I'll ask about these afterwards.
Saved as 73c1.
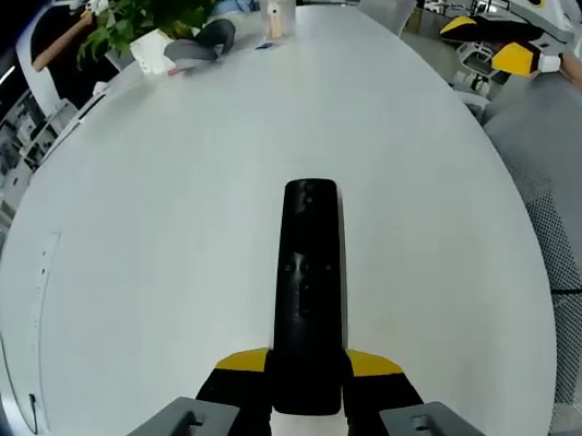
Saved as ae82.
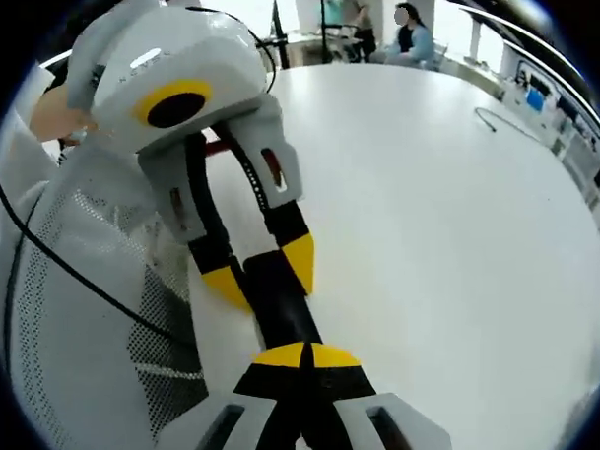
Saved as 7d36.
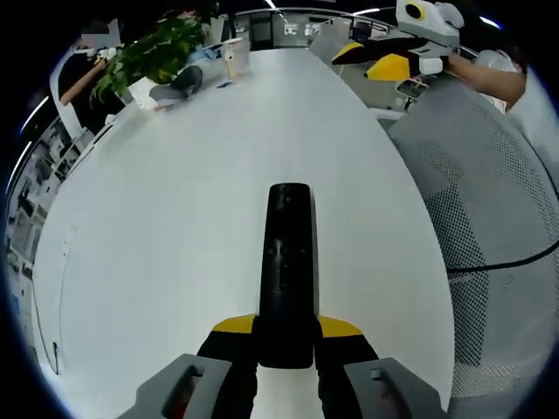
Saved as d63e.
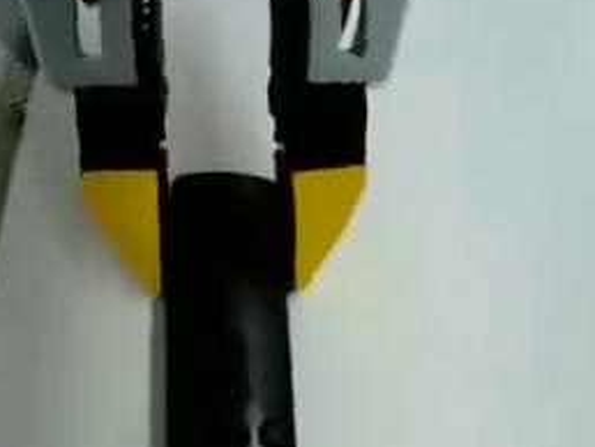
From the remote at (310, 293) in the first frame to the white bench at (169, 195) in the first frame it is 158 mm.
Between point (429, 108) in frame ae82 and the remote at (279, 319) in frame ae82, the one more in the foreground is the remote at (279, 319) in frame ae82.
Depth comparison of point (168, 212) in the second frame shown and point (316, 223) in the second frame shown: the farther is point (316, 223) in the second frame shown.
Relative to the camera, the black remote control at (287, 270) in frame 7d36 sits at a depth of 118 mm.
